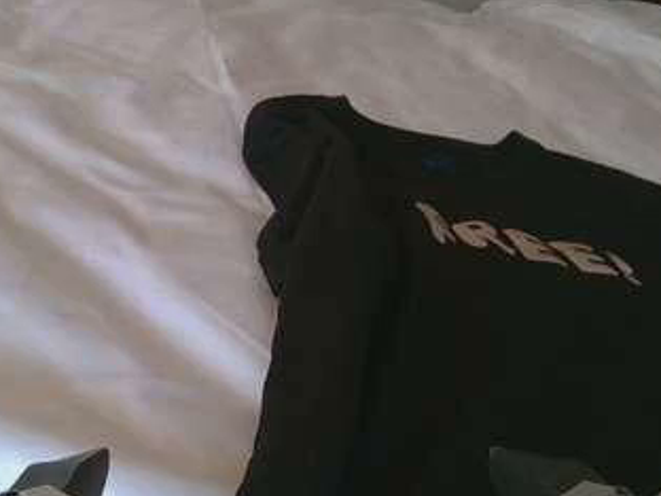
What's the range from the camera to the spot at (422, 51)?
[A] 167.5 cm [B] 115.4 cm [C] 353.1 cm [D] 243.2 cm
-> B
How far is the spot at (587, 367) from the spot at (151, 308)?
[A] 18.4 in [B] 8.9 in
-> B
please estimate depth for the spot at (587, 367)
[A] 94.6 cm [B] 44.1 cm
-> B
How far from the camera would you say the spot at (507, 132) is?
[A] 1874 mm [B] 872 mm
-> B
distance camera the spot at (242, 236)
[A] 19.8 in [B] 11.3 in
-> A
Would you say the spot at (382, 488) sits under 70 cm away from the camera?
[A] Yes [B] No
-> A
